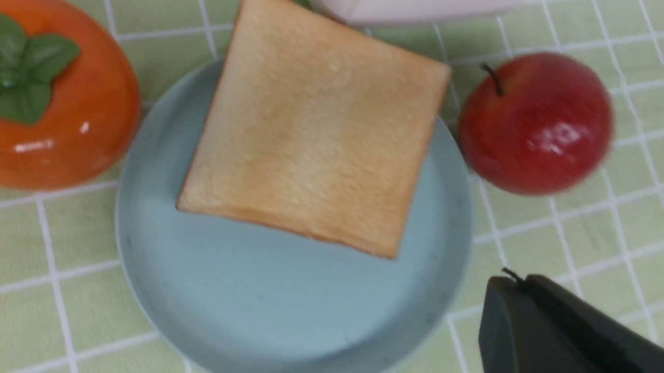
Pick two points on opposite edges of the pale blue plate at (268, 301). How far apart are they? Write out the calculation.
Real span ≈ 19.3 cm
Opposite edges: (119, 190), (461, 282)
Span in the image = √((461 - 119)² + (282 - 190)²) = 354 px
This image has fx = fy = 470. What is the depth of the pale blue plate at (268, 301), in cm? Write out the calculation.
Depth = focal length · real span / span in the image = 470 · 19.3 / 354 = 25.6 cm
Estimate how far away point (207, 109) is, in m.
0.250
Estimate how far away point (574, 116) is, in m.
0.244
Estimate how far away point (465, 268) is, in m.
0.275
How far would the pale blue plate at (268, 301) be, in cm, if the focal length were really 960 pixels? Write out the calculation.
Depth = focal length · real span / span in the image = 960 · 19.3 / 354 = 52.3 cm
